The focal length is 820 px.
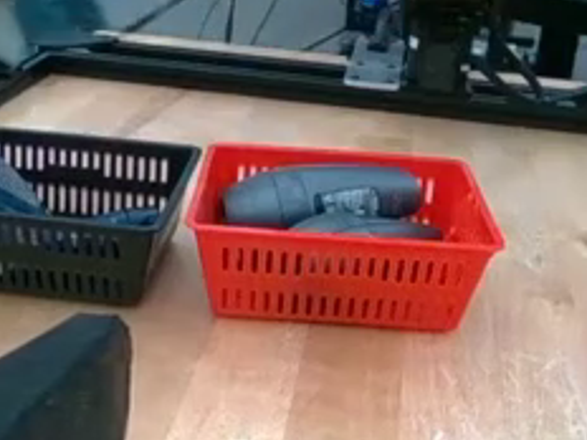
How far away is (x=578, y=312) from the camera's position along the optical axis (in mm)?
453

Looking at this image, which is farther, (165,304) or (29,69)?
(29,69)

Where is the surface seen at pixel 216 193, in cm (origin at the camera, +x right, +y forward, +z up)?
(-4.4, 46.4, 1.5)

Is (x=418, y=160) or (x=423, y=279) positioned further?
(x=418, y=160)

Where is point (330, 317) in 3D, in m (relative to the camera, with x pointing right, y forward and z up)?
(0.019, 0.419, -0.049)

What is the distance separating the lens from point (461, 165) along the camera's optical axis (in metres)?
0.477

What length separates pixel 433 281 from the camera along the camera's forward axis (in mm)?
402

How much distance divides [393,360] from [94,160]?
21.7 centimetres

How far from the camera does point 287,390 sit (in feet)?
1.232

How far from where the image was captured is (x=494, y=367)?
0.401 m

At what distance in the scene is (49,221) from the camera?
0.395m

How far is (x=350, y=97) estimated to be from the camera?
752 mm

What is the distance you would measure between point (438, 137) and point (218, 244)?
1.163 feet

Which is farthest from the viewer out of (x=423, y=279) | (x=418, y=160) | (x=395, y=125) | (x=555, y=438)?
(x=395, y=125)

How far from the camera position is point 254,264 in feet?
1.309

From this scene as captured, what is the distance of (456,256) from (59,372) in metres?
0.326

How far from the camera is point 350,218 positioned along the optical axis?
432 millimetres

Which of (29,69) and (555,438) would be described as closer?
(555,438)

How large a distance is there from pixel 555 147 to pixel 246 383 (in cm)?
41.7

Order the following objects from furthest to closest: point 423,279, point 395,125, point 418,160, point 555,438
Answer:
point 395,125
point 418,160
point 423,279
point 555,438

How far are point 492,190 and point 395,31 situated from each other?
0.980ft

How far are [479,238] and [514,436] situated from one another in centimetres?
10.2

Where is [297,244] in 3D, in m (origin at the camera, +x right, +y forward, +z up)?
(0.002, 0.389, -0.011)
